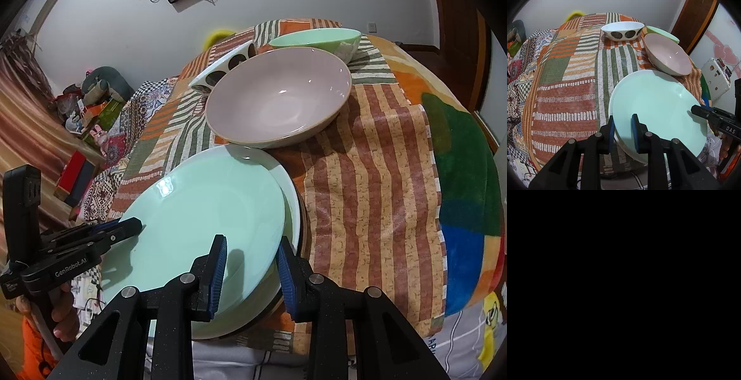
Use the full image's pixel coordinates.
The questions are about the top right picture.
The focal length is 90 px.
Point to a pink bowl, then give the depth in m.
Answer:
[668,55], 0.248 m

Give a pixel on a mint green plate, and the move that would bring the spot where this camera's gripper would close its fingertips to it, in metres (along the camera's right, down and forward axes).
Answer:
(659, 105), offset (0.065, -0.015, 0.025)

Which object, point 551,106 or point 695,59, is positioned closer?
point 551,106

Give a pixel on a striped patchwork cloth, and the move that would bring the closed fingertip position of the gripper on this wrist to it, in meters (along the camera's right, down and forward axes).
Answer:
(565, 87), offset (-0.133, -0.050, 0.042)

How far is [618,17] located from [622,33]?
1.713 feet

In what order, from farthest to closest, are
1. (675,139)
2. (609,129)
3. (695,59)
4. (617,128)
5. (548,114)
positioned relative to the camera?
(695,59) > (548,114) > (617,128) > (609,129) > (675,139)

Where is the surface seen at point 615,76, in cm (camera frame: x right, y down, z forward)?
(-1.9, -3.7, 19.0)

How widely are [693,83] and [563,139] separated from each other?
1.292 ft

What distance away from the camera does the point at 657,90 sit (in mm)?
171

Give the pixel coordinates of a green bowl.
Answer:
[661,33]

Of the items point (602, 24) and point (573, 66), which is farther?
point (602, 24)

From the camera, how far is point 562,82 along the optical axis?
0.175 meters

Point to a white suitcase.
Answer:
(716, 79)

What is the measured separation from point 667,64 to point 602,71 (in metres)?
0.190

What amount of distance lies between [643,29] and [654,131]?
426 millimetres

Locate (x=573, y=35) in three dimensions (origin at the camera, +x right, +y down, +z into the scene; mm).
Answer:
(-218, -250, 274)

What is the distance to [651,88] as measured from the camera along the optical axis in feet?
0.555

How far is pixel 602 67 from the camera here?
0.655 ft

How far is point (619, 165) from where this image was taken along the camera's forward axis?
11.4cm

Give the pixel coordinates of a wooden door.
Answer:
[694,21]

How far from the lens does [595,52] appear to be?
0.772 feet

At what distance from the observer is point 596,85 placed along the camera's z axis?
0.601ft

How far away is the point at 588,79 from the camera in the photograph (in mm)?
186
